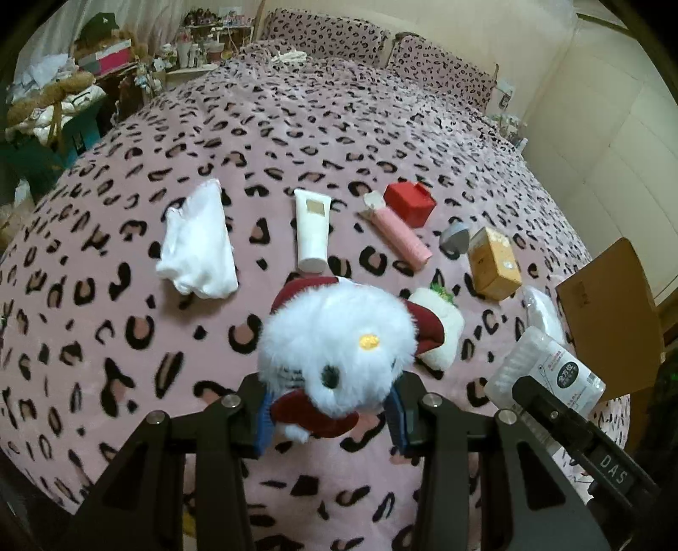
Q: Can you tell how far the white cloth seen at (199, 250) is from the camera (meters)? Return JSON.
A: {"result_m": 0.184}
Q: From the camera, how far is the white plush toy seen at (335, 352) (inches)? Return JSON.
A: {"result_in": 2.9}
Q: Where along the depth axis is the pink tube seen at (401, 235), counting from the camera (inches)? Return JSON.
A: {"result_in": 10.8}
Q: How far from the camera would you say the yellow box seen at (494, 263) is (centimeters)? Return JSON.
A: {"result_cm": 25.9}
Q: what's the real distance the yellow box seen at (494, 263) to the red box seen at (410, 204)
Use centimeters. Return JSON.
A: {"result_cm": 12.2}
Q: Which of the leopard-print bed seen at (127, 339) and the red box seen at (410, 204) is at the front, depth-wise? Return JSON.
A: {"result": "leopard-print bed"}
